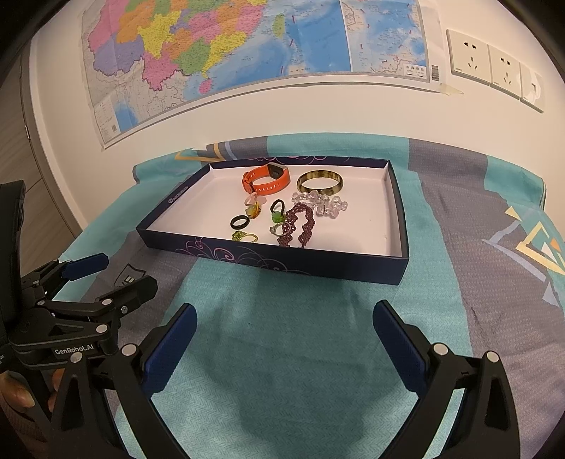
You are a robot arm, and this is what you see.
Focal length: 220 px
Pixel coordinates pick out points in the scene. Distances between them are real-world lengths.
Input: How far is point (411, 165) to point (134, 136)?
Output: The distance from point (411, 165) to point (134, 136) is 684mm.
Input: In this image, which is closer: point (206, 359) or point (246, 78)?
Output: Weighing point (206, 359) against point (246, 78) for camera distance, the nearer is point (206, 359).
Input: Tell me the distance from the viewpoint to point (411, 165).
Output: The estimated depth of point (411, 165) from the camera is 309mm.
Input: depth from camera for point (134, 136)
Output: The depth of point (134, 136) is 453mm.
